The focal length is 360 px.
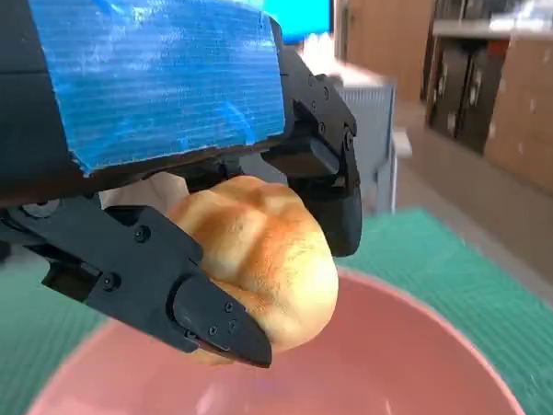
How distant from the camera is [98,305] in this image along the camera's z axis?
0.076m

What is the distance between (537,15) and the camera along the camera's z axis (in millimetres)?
2266

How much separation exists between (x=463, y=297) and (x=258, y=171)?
2.489ft

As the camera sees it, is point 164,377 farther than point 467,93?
No

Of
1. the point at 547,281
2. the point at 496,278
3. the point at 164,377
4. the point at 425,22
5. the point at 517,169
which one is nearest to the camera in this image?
the point at 164,377

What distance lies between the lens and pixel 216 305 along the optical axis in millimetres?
98

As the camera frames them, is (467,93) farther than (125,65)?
Yes

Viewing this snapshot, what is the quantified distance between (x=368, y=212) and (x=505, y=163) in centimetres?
178.0

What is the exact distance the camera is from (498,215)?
1.886 meters

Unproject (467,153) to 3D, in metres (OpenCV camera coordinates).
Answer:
(1.469, -0.417, 2.741)

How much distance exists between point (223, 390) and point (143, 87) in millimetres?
226

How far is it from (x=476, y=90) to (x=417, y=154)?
1.943 feet

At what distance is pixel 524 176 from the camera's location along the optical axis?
7.087ft

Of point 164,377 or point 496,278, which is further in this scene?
point 496,278

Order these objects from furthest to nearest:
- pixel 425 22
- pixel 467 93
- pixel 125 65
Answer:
1. pixel 425 22
2. pixel 467 93
3. pixel 125 65

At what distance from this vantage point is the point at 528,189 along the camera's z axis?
2.142m

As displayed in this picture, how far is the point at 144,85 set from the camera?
6.4 centimetres

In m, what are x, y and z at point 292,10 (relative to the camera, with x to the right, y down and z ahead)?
(0.049, -0.622, 1.128)

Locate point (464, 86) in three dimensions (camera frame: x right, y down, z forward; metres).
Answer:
(1.419, -0.912, 2.693)

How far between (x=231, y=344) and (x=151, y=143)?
64 millimetres

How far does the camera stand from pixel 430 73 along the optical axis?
3236 millimetres

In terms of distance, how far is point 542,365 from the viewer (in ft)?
0.875

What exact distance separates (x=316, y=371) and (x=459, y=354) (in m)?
0.098
